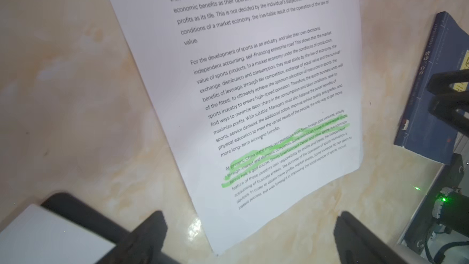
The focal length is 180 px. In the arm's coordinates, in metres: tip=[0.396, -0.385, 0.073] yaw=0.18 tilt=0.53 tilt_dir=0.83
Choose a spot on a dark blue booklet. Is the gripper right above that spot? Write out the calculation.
Dark blue booklet: pixel (425, 135)
Going straight down, the gripper lands at: (217, 174)
Offset right in the picture: about 0.318 m
Offset up in the picture: about 0.000 m
Picture right, in the arm's axes = (cos(yaw), sin(yaw)) = (cos(0.18), sin(0.18)) = (0.984, 0.179)
Picture up, in the arm's axes = (-sin(yaw), cos(yaw)) = (-0.179, 0.984)
Move = offset right * picture right + offset up * picture up = 0.318 * (0.984, 0.179) + 0.000 * (-0.179, 0.984) = (0.313, 0.057) m
Target = tip + move = (0.396, -0.385) + (0.313, 0.057) = (0.709, -0.328) m
Length of the move = sqrt(0.313^2 + 0.057^2) = 0.318 m
Lined up (within 0.02 m)? 0.318 >= 0.02, so no
